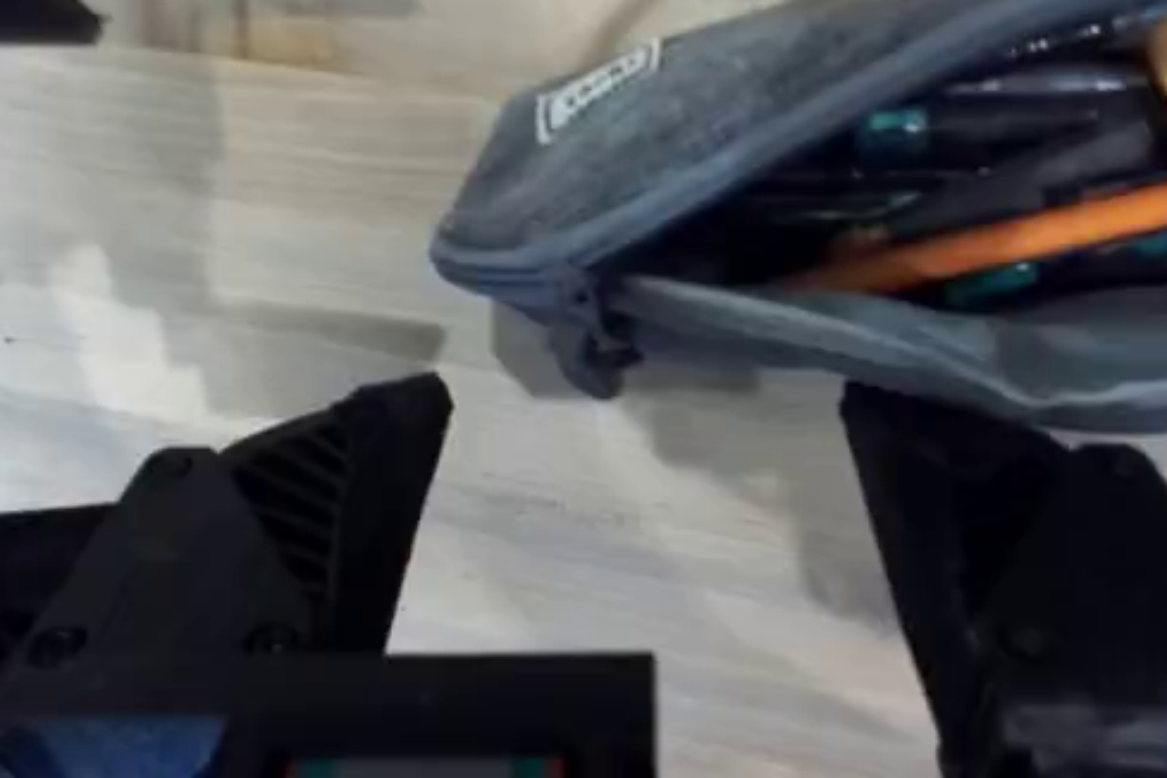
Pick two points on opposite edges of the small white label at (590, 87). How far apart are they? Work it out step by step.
Actual size ≈ 3.8 cm
Opposite edges: (538, 124), (658, 41)
Size in pixels = √((658 - 538)² + (124 - 41)²) = 146 px
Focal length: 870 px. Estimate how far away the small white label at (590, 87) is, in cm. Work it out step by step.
Depth = focal length · actual size / size in pixels = 870 · 3.8 / 146 = 22.6 cm
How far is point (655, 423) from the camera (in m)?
0.293
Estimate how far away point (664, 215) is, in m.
0.174
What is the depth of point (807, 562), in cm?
29.8
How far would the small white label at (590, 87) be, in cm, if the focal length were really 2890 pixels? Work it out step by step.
Depth = focal length · actual size / size in pixels = 2890 · 3.8 / 146 = 75.2 cm
